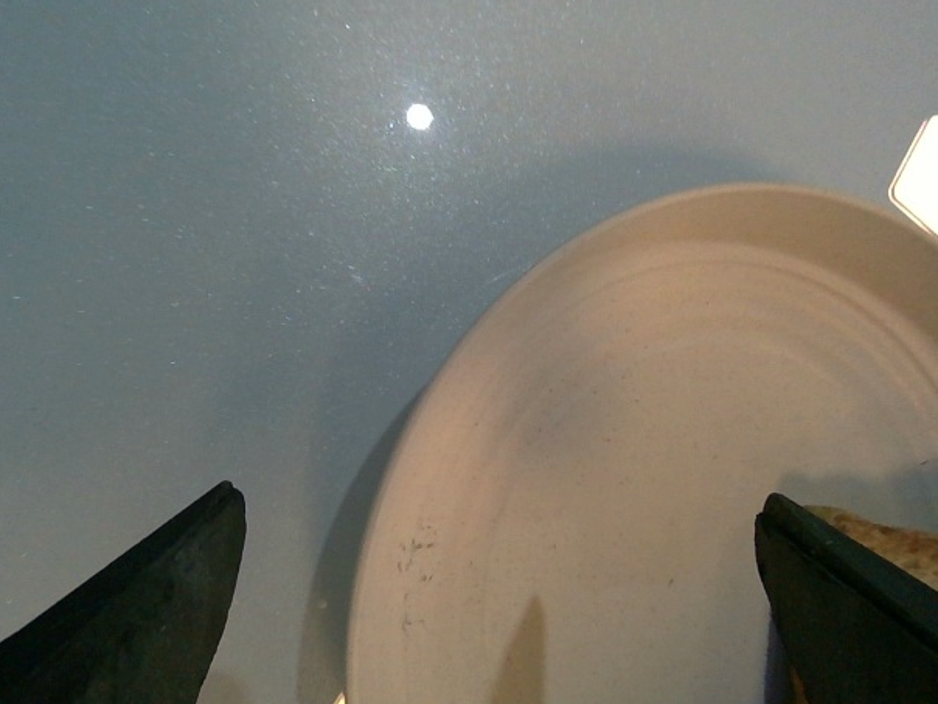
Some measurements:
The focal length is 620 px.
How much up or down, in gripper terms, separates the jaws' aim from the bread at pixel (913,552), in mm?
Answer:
Down 47 millimetres
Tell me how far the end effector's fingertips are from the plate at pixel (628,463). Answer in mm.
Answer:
About 73 millimetres
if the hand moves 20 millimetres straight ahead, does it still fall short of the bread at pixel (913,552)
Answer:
Yep
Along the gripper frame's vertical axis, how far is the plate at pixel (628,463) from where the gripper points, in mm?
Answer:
Down 31 millimetres
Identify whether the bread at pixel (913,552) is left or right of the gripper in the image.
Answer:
Right
